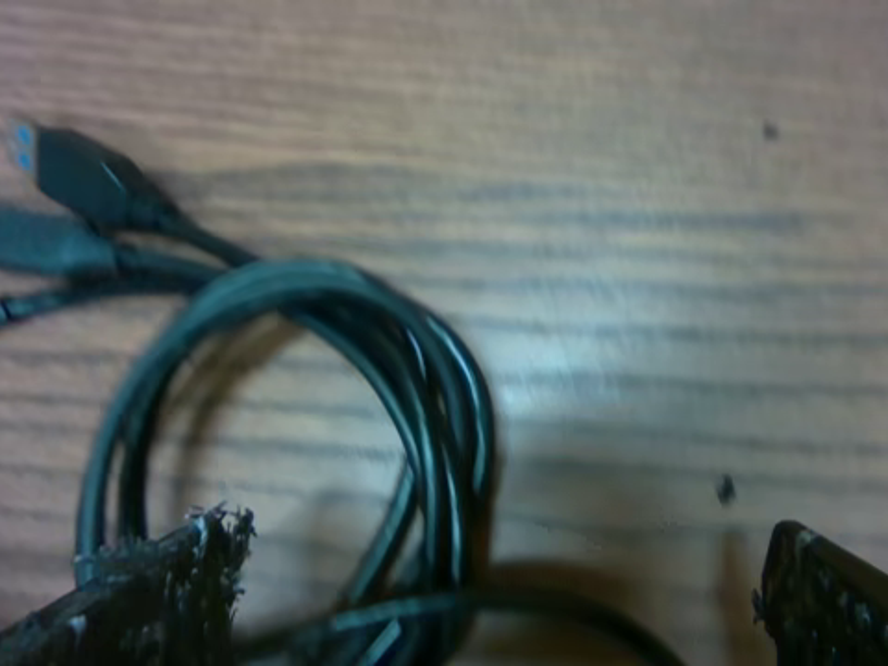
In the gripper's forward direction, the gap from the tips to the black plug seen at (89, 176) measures 0.071 metres.
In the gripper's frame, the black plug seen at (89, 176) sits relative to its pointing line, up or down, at 0.046 metres up.
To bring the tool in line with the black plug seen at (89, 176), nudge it left.
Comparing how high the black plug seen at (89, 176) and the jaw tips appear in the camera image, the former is higher.
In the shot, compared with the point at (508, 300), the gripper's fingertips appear lower.
